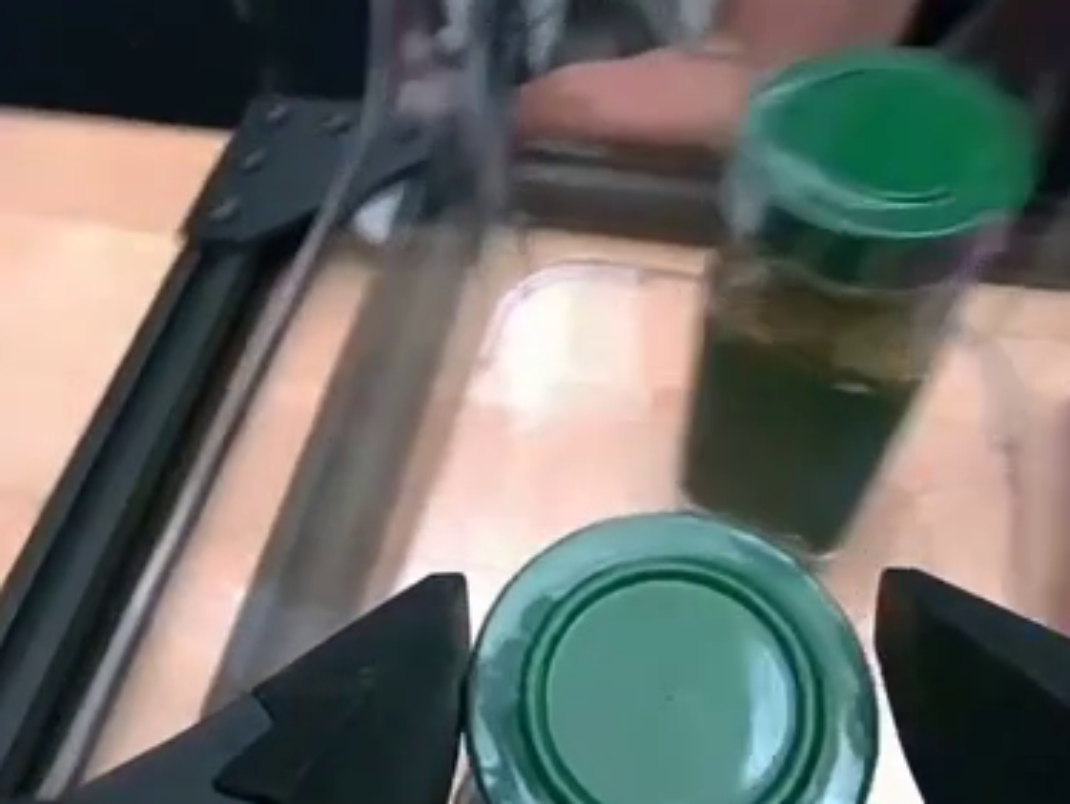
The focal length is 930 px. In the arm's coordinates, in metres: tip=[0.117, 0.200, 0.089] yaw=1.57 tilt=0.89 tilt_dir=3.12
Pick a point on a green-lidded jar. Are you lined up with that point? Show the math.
Green-lidded jar: at (673, 711)
Going straight down, the gripper lands at: (659, 616)
Offset right in the image ~ 0.000 m
Offset up in the image ~ -0.015 m
Image right, in the arm's axes = (cos(yaw), sin(yaw)) = (cos(1.57), sin(1.57)) = (0.001, 1.000)
Image up, in the arm's axes = (-sin(yaw), cos(yaw)) = (-1.000, 0.001)
Move = offset right * image right + offset up * image up = 0.000 * (0.001, 1.000) + (-0.015) * (-1.000, 0.001) = (0.015, 0.000) m
Goal = tip + move = (0.117, 0.200) + (0.015, 0.000) = (0.132, 0.200) m
Distance to move = sqrt(0.015**2 + 0.000**2) = 0.015 m
Lined up (within 0.02 m)? 0.015 < 0.02, so yes
